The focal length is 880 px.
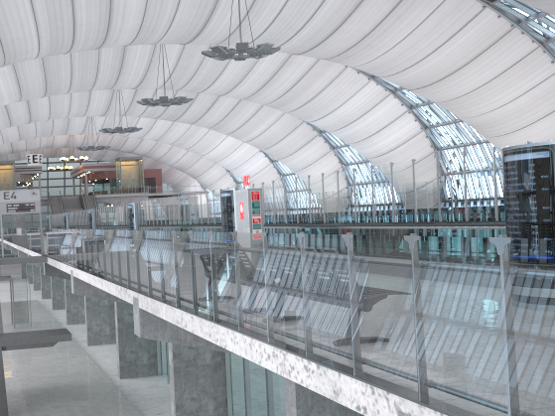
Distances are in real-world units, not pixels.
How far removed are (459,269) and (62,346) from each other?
133 ft

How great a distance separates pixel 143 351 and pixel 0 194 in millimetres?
8411

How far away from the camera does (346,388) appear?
22.1ft

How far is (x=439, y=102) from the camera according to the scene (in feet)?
197

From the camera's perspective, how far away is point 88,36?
48633mm

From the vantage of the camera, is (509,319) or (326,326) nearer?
(509,319)

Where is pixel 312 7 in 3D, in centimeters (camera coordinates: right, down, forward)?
(192, -1126, 4983)

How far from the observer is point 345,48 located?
54.5 m

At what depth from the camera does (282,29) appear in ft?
170

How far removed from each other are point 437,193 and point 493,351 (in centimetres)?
1307

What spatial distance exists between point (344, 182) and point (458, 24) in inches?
1283

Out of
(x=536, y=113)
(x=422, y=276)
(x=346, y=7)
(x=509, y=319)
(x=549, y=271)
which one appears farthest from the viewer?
(x=536, y=113)

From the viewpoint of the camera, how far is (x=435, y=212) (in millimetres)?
17808

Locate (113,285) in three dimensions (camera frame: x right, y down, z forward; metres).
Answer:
(-3.26, 1.55, 17.35)

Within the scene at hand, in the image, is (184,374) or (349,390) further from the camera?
(184,374)

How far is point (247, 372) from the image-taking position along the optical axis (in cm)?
2379

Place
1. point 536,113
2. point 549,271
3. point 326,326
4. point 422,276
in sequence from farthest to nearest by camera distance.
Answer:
point 536,113 > point 326,326 > point 422,276 > point 549,271

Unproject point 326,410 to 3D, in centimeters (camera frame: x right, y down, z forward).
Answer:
(86, 363, 1593)

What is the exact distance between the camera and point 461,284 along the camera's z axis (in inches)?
201

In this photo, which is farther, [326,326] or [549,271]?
[326,326]

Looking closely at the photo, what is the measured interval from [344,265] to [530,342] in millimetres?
2261

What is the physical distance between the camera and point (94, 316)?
4411 cm

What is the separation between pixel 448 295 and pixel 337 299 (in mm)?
1643
